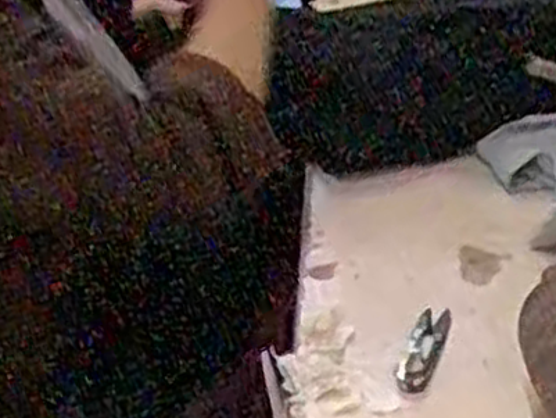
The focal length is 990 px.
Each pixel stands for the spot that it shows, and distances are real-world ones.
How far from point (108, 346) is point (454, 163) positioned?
0.395 metres

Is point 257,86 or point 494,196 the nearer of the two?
point 257,86

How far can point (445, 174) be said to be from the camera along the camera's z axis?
92.4cm

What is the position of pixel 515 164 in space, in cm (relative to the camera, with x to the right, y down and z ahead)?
(21.0, -3.9, 88.8)

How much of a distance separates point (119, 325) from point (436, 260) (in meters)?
0.248

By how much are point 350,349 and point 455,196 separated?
25.4 cm

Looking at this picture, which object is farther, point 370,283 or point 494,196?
point 494,196

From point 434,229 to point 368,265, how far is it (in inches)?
2.79

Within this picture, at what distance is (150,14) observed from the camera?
101.2 centimetres

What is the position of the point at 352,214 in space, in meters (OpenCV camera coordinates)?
(0.065, 0.005, 0.867)

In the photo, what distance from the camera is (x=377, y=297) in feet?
2.375

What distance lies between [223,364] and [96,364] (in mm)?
103

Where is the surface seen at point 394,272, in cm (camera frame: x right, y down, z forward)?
(8.9, 4.9, 76.2)

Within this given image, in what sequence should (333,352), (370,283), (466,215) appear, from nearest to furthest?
(333,352)
(370,283)
(466,215)

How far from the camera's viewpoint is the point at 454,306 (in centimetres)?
71.2

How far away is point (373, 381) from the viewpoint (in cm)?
62.5

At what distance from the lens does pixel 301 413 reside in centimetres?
59.9

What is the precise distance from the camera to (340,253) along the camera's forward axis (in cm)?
79.4

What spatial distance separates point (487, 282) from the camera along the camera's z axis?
2.433 feet

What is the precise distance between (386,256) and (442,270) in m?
0.051

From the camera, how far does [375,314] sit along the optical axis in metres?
0.703

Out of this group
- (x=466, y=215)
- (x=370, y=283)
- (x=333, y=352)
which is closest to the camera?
(x=333, y=352)
